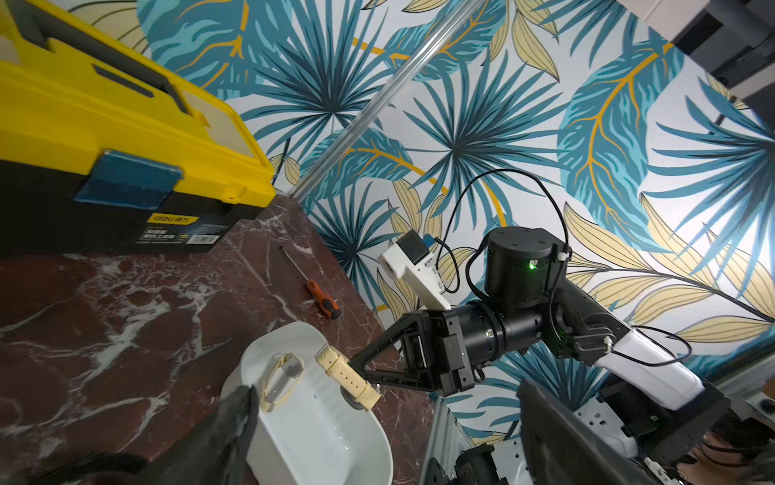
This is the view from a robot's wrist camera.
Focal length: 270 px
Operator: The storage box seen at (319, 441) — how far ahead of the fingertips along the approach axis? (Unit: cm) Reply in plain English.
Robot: The gripper's remaining advance to be level with the storage box seen at (319, 441) is 16.4cm.
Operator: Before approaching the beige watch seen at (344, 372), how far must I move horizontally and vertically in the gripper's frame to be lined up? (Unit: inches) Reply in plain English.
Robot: To center the beige watch seen at (344, 372) on the tool axis, the gripper moves 1.4in left and 4.2in down.
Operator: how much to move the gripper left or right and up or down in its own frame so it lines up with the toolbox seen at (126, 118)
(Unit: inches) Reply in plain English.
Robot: The alignment correction needed for the toolbox seen at (126, 118) in the tool frame is 8.9in left and 2.8in up.
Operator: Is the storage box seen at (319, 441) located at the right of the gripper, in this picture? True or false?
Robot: false
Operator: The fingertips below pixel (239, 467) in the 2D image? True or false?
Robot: False.
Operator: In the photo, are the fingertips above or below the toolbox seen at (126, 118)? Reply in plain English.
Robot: The fingertips appear below the toolbox seen at (126, 118) in the photo.
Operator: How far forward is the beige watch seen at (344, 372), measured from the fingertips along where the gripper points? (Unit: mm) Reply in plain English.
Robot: The approach depth from the fingertips to the beige watch seen at (344, 372) is about 94mm.
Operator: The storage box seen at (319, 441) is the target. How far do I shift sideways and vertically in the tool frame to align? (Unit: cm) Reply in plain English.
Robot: To center the storage box seen at (319, 441) on the tool axis, the gripper moves 9.7cm left and 32.8cm down.
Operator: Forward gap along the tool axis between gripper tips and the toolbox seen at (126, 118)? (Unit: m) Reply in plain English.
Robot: The axial distance from the jaws to the toolbox seen at (126, 118) is 0.191m.
